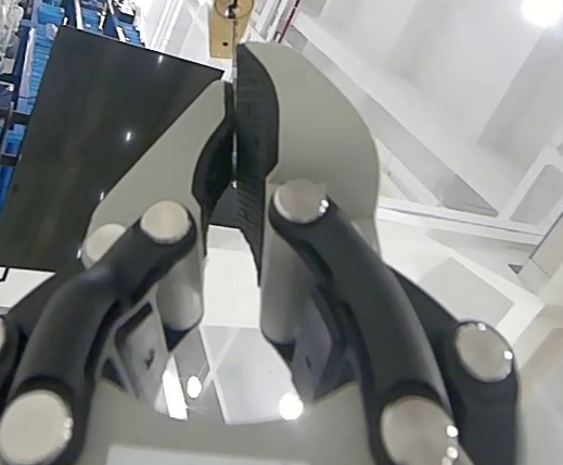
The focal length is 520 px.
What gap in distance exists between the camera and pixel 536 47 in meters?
3.548

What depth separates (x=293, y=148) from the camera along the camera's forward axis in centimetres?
10.1

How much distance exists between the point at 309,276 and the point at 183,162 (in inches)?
1.32

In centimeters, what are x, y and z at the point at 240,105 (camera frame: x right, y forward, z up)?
(-0.7, 11.2, 2.7)

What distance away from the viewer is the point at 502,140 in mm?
3849

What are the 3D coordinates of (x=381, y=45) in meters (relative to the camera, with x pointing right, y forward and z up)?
(0.948, 4.512, 1.628)

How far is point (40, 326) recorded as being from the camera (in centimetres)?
7.5

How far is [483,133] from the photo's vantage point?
3.913m

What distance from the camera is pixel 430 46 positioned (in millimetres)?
4186

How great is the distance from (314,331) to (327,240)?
1.4cm

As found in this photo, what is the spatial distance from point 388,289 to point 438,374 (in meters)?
0.012

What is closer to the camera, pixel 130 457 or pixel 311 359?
pixel 130 457

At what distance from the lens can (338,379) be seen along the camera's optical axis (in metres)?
0.083

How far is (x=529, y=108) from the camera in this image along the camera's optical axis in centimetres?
366.1

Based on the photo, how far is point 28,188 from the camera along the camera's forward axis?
2077 mm

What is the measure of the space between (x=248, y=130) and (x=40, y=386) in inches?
2.48

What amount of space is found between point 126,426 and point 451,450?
37 mm

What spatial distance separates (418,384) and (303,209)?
2.9cm

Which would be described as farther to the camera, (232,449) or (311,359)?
(311,359)

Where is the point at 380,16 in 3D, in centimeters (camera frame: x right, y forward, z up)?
(95.1, 448.2, 188.5)
